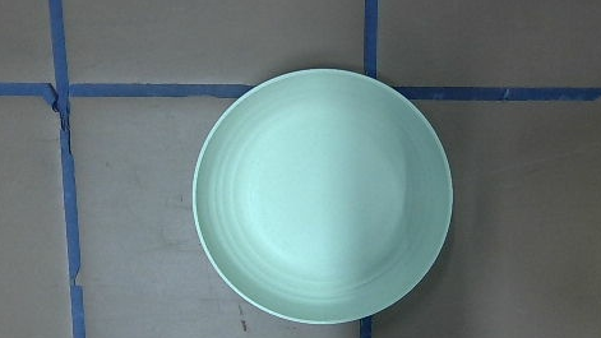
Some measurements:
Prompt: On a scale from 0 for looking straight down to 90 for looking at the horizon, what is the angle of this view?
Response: 8°.

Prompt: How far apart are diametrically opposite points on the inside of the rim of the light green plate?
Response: 7.5 in.

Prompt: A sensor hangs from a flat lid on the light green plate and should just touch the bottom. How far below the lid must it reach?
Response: 1.0 in.

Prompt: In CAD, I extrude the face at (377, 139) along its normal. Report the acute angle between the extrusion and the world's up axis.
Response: 10°.

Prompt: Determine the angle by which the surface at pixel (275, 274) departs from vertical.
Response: 72°.

